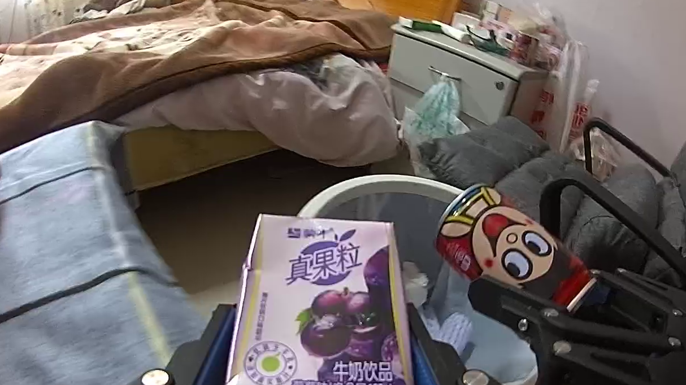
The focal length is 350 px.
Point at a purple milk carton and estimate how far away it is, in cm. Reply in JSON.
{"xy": [319, 354], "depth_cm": 9.0}
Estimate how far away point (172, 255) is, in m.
0.870
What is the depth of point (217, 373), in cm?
9.0
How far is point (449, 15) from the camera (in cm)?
104.5
